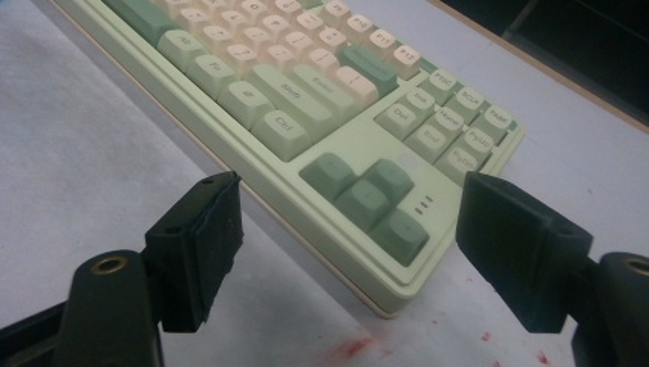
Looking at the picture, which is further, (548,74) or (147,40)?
(548,74)

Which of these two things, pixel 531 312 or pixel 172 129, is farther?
pixel 172 129

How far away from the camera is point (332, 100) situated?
0.164m

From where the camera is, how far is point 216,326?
116mm

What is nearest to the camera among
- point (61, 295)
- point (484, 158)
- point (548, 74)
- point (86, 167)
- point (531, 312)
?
point (531, 312)

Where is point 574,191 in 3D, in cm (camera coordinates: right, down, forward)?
(17.8, 0.6, 23.4)

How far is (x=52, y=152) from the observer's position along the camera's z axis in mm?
138

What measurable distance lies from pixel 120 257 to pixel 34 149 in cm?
10.9

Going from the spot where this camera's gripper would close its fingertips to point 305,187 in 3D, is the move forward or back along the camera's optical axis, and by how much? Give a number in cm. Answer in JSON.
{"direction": "forward", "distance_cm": 2.6}

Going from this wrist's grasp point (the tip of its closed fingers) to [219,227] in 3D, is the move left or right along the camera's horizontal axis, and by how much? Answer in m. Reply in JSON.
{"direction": "left", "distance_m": 0.034}

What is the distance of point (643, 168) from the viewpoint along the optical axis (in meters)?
0.288

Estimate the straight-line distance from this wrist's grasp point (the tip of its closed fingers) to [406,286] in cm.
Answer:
4.1

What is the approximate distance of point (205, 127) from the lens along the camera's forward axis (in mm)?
150

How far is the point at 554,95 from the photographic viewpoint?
33.0 cm

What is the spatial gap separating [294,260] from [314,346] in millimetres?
34

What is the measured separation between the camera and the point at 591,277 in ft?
0.212

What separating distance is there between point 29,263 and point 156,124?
7.8cm

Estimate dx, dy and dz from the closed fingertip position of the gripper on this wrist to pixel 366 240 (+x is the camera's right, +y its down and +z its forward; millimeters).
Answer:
(8, 16, 17)

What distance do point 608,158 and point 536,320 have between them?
11.44 inches

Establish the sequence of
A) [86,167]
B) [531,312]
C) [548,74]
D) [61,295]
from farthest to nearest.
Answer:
1. [548,74]
2. [86,167]
3. [61,295]
4. [531,312]

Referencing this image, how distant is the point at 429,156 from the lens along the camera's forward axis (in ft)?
0.539

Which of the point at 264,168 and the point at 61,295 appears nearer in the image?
the point at 61,295

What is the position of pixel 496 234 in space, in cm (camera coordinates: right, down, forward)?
(4.3, 1.3, 8.3)

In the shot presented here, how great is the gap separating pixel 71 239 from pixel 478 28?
45.3cm

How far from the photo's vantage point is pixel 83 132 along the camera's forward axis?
0.148 meters

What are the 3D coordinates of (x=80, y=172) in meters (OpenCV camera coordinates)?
(-0.100, -0.005, 0.136)

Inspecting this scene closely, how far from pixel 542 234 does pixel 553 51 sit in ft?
5.278
